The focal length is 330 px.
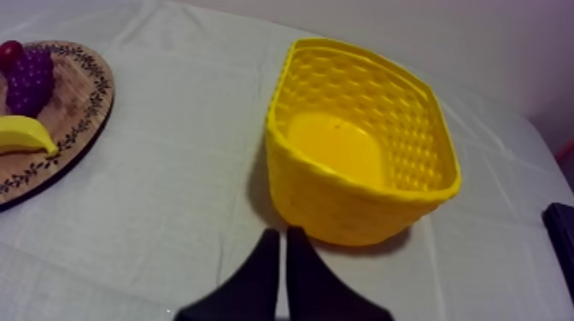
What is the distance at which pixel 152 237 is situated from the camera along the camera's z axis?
0.863 ft

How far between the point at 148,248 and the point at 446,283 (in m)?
0.30

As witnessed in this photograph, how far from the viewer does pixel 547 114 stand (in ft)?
2.37

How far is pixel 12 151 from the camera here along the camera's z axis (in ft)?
0.85

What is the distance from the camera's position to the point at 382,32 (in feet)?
2.00

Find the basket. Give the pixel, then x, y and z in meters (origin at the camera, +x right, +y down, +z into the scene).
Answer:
(362, 145), at (0.085, -0.021, 0.420)

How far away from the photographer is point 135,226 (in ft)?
0.87

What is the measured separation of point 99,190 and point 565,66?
0.97 metres

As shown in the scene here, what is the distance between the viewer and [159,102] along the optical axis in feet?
1.23

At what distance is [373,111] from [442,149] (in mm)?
133

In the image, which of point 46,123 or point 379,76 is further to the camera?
point 379,76

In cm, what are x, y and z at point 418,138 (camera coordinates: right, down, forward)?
(14.0, -2.7, 36.5)

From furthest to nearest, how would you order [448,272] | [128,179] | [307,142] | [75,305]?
[307,142], [448,272], [128,179], [75,305]

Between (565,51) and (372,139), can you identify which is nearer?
(372,139)

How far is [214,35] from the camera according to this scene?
0.51 m

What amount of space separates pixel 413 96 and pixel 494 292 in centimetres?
26.1

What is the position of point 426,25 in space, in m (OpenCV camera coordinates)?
(0.263, -0.276, 0.593)

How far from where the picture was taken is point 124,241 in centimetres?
25.2
